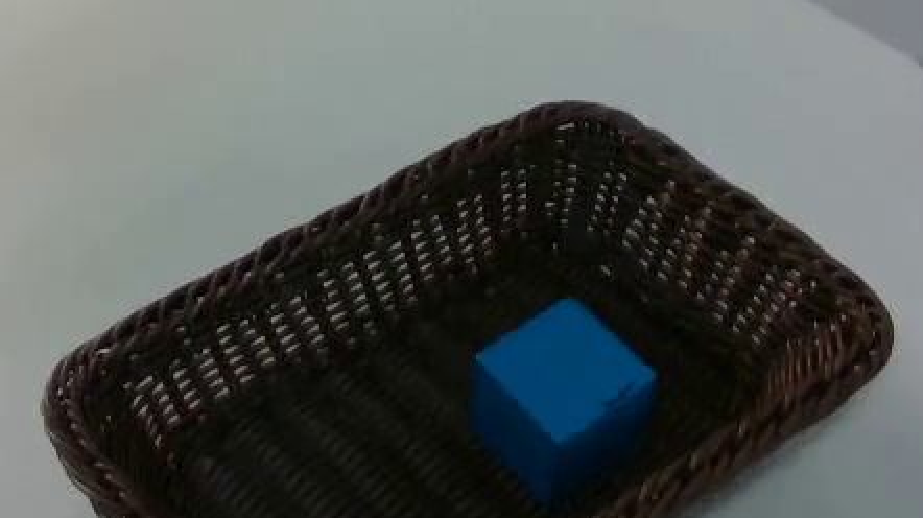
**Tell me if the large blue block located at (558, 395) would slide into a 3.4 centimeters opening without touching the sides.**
no

